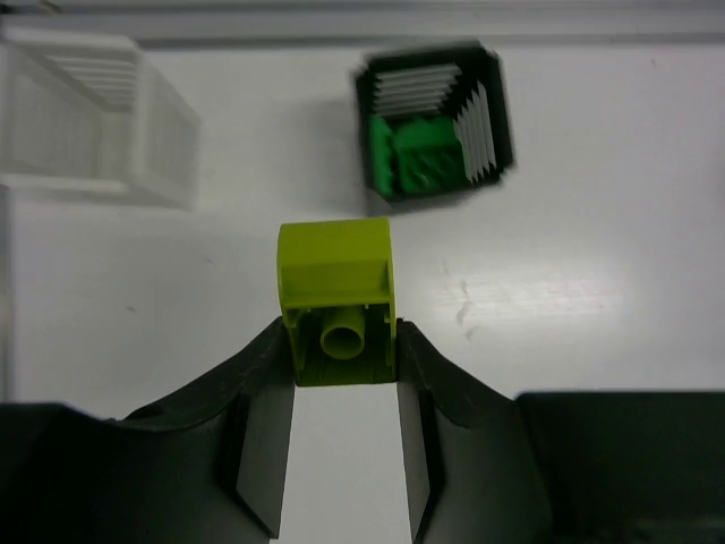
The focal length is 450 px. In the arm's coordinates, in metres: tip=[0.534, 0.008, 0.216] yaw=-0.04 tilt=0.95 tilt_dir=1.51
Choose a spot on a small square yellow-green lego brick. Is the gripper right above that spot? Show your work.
Small square yellow-green lego brick: at (333, 263)
Going straight down, the gripper lands at: (346, 327)
Offset right in the image ~ -0.004 m
Offset up in the image ~ 0.019 m
Image right, in the arm's axes = (cos(yaw), sin(yaw)) = (cos(-0.04), sin(-0.04)) = (0.999, -0.040)
Image up, in the arm's axes = (-sin(yaw), cos(yaw)) = (0.040, 0.999)
Move = offset right * image right + offset up * image up = -0.004 * (0.999, -0.040) + 0.019 * (0.040, 0.999) = (-0.003, 0.019) m
Goal = tip + move = (0.534, 0.008) + (-0.003, 0.019) = (0.531, 0.027) m
Distance to move = sqrt((-0.003)**2 + 0.019**2) = 0.019 m
Lined up (within 0.02 m)? 0.019 < 0.02, so yes
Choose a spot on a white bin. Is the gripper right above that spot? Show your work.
White bin: at (94, 124)
Going straight down, the gripper lands at: (346, 327)
Offset right in the image ~ -0.191 m
Offset up in the image ~ 0.145 m
Image right, in the arm's axes = (cos(yaw), sin(yaw)) = (cos(-0.04), sin(-0.04)) = (0.999, -0.040)
Image up, in the arm's axes = (-sin(yaw), cos(yaw)) = (0.040, 0.999)
Move = offset right * image right + offset up * image up = -0.191 * (0.999, -0.040) + 0.145 * (0.040, 0.999) = (-0.185, 0.152) m
Goal = tip + move = (0.534, 0.008) + (-0.185, 0.152) = (0.349, 0.160) m
Distance to move = sqrt((-0.185)**2 + 0.152**2) = 0.239 m
Lined up (within 0.02 m)? 0.239 >= 0.02, so no
